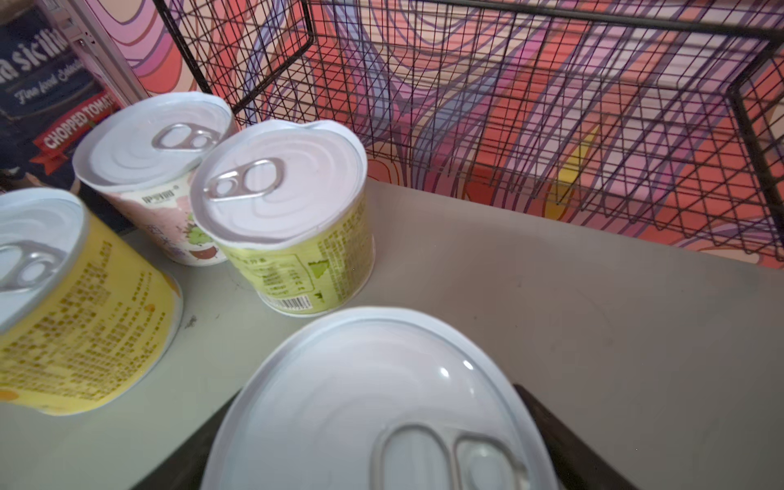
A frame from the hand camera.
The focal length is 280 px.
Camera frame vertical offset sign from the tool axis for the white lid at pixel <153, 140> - Up.
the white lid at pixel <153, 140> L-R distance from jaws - 11.0 centimetres to the left.
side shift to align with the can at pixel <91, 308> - 10.8 centimetres to the left.
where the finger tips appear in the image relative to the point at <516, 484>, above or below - Above.
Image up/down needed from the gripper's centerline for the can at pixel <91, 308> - Up.
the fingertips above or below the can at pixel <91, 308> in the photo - Below.
